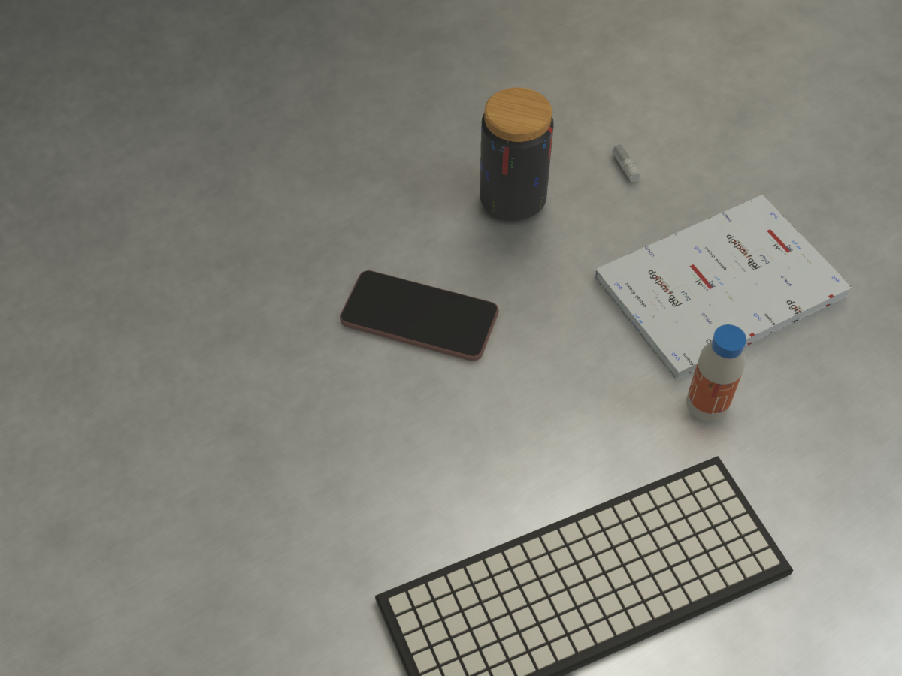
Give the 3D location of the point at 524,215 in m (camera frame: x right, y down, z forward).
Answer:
(0.083, -0.140, 1.263)

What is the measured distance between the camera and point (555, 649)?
3.165 ft

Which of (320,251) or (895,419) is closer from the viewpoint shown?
(895,419)

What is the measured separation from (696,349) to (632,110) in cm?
37.6

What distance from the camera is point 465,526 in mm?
1052

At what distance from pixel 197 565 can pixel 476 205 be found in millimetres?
520

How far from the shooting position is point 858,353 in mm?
1166

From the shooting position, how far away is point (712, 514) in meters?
1.039

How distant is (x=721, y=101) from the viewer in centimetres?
139.0

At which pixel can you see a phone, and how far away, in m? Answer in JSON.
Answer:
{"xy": [419, 315], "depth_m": 1.187}

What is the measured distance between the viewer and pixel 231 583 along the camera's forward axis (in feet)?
3.343

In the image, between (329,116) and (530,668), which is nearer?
(530,668)

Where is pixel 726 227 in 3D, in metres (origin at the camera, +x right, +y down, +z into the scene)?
(0.309, -0.124, 1.248)

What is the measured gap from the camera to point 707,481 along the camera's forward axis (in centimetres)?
106.2

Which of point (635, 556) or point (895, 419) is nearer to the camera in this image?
point (635, 556)

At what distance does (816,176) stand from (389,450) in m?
0.616

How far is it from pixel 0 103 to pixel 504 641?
930 mm

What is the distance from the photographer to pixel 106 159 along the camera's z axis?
4.379 ft

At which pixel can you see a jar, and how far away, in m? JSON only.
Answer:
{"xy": [516, 153], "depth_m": 1.182}
